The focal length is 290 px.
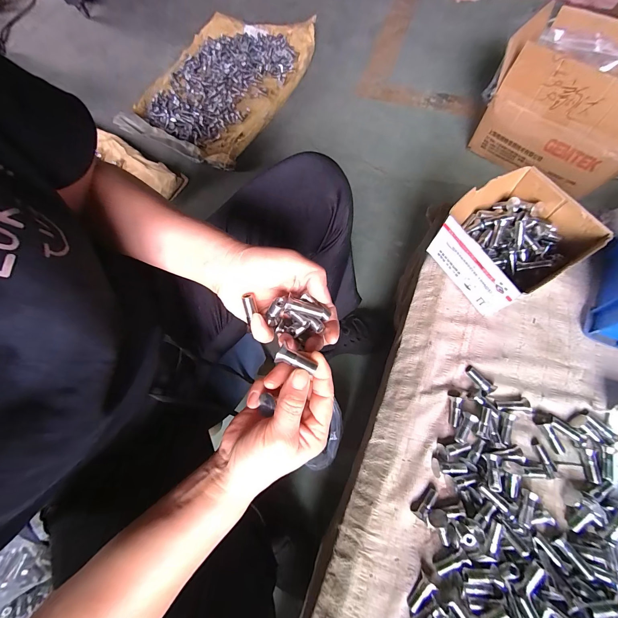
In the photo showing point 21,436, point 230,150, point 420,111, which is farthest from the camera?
point 420,111

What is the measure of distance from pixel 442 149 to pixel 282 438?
1.055 metres

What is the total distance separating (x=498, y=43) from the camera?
1101 millimetres

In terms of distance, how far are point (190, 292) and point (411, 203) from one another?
71.7cm

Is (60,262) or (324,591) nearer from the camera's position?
(60,262)

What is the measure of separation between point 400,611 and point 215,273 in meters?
0.381

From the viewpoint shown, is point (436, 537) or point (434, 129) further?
point (434, 129)

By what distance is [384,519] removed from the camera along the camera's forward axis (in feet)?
1.042

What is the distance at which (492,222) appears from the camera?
15.90 inches

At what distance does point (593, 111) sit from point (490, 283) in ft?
2.266

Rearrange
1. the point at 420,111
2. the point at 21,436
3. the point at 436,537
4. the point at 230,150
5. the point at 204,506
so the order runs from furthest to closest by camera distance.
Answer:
the point at 420,111 > the point at 230,150 > the point at 436,537 > the point at 204,506 > the point at 21,436

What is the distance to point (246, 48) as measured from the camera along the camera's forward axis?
3.794 ft

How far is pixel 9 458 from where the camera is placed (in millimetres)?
165

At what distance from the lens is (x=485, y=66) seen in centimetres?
108.2

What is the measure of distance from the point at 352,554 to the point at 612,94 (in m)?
1.021

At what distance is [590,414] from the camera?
344mm

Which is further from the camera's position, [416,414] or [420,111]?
[420,111]

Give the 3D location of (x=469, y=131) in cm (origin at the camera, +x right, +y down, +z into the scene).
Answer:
(52.8, -58.2, 94.6)

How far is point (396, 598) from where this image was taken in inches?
11.54

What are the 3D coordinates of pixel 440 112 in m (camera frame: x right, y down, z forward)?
(0.468, -0.702, 1.026)

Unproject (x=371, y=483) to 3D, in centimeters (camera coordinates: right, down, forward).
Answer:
(7.4, 20.7, 34.0)

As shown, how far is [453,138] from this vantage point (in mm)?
950

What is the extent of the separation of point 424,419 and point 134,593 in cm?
31.0
